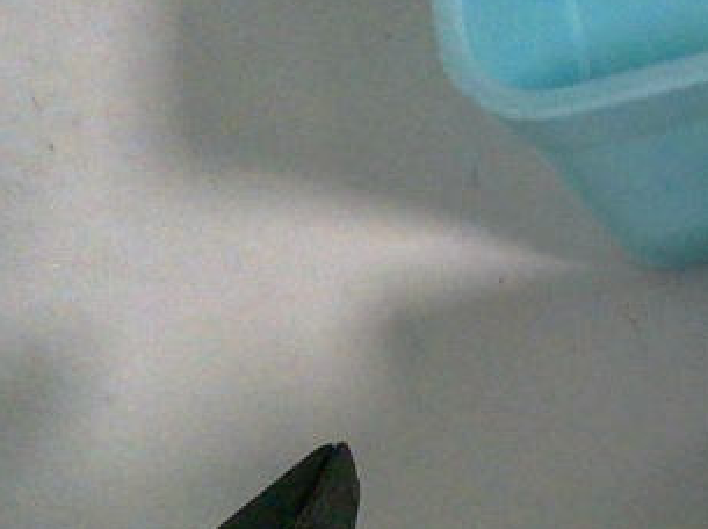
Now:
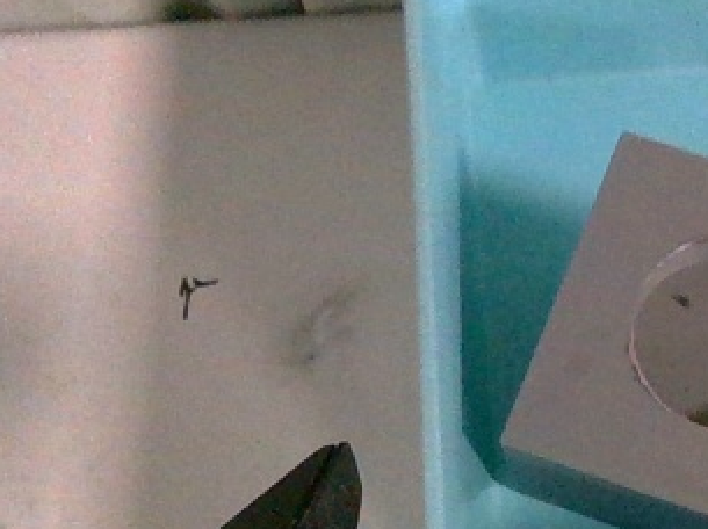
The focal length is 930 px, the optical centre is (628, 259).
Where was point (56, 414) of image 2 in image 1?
[90, 30]
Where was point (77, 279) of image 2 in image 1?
out of view
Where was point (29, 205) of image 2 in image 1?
out of view
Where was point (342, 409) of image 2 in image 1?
out of view
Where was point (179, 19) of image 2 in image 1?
out of view
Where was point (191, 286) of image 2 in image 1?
out of view
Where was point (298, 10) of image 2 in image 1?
out of view
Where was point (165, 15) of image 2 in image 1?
out of view
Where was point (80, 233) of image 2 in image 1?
out of view
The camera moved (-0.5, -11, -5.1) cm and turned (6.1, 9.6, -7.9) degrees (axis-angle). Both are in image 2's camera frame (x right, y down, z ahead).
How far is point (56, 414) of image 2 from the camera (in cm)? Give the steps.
Match in image 1: (90, 30)
Lens distortion: too large to triangulate
Depth ~ 29.0 cm
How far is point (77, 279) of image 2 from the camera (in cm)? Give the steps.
Match in image 1: out of view, so can't triangulate
Depth ~ 30.9 cm
